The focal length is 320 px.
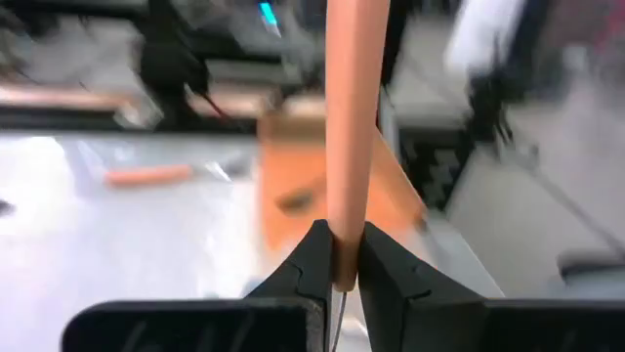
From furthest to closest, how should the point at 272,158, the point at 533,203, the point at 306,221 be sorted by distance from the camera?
the point at 533,203 → the point at 272,158 → the point at 306,221

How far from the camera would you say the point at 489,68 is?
24.00 inches

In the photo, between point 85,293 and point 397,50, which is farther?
point 397,50

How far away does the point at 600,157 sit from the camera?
2.078m

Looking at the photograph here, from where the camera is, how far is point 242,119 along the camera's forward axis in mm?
568

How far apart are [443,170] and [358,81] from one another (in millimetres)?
655

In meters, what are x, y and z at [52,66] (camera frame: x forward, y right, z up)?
(2.647, -2.223, 0.946)

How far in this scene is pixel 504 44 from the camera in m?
0.585

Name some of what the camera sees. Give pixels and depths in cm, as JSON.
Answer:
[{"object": "orange-handled fork", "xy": [353, 137], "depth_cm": 7.3}]

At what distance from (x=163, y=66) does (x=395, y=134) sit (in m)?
0.382

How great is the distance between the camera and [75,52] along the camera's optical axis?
2.958 meters

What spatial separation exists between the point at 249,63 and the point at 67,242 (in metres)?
0.642

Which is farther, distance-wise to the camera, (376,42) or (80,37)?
(80,37)

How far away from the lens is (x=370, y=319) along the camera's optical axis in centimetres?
8.7

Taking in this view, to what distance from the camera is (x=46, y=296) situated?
28.7 centimetres

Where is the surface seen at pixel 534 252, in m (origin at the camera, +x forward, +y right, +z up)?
(1.376, 0.964, -0.324)

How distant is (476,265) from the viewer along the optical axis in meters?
0.376

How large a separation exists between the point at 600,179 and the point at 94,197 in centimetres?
253.3
